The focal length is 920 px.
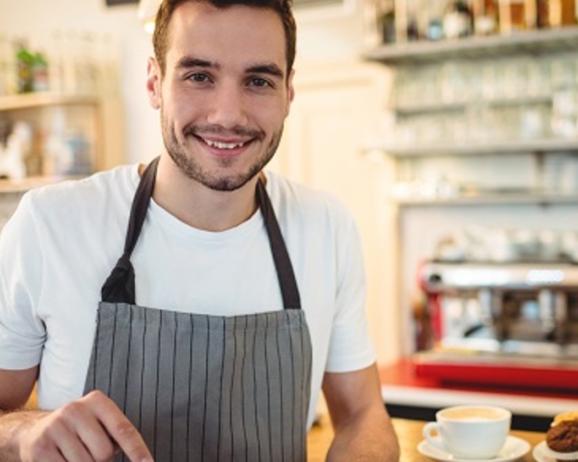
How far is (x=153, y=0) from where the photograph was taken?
2349 millimetres

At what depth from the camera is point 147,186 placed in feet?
5.60

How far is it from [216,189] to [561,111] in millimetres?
2687

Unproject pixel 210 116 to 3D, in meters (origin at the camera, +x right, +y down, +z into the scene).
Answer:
(-0.13, -0.20, 1.58)

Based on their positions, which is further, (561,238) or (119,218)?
(561,238)

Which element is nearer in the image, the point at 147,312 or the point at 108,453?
the point at 108,453

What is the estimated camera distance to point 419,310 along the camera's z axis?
172 inches

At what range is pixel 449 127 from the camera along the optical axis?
13.7 ft

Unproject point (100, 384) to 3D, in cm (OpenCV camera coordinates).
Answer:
(-32, 26, 155)

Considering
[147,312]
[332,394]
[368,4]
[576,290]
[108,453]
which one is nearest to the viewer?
[108,453]

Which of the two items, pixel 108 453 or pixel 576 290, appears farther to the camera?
pixel 576 290

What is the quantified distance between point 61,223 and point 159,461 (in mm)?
456

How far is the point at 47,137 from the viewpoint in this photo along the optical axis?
5.63 meters

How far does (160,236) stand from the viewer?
167cm

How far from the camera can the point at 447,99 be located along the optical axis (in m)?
4.24

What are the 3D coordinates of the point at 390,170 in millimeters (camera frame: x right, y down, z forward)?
(496, -296, 4493)

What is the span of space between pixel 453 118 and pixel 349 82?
0.74 metres

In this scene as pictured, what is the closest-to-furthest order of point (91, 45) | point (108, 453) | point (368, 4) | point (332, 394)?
point (108, 453), point (332, 394), point (368, 4), point (91, 45)

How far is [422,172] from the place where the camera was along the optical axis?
4.54 metres

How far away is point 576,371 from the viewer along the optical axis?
11.4 ft

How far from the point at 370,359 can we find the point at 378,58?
2.61m

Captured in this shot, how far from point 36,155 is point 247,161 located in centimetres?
440

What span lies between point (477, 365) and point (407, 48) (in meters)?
1.44
